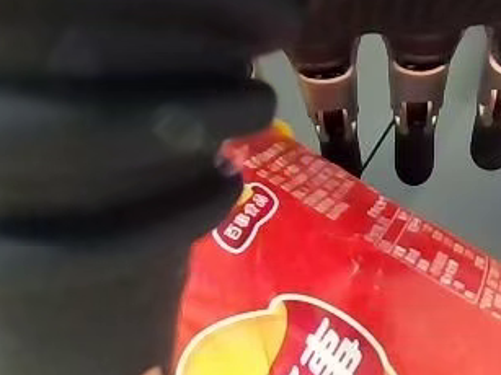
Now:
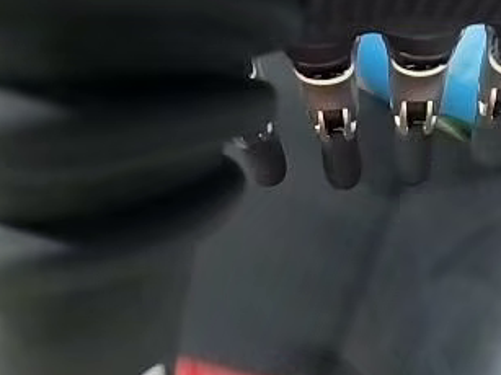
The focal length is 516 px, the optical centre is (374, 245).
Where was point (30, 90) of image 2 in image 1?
on the gripper
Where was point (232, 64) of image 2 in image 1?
on the gripper
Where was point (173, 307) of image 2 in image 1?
on the gripper
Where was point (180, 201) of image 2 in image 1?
on the gripper
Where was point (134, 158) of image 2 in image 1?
on the gripper
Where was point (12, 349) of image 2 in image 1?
on the gripper
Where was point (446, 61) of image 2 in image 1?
on the gripper
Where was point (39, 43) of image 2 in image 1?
on the gripper
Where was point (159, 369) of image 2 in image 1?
on the gripper
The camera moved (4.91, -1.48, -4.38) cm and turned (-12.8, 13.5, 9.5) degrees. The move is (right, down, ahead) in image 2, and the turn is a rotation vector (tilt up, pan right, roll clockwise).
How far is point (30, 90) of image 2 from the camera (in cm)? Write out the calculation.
Match in image 1: it moves with the camera, so can't triangulate
Depth ≈ 4.5 cm
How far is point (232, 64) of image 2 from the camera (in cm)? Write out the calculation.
Match in image 1: it moves with the camera, so can't triangulate
Depth ≈ 5.7 cm
